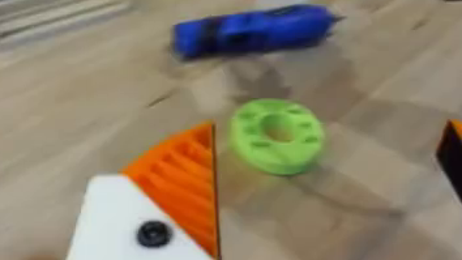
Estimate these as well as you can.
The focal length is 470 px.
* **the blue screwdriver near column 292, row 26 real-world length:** 200 mm
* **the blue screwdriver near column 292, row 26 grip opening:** 45 mm
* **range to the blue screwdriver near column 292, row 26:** 554 mm
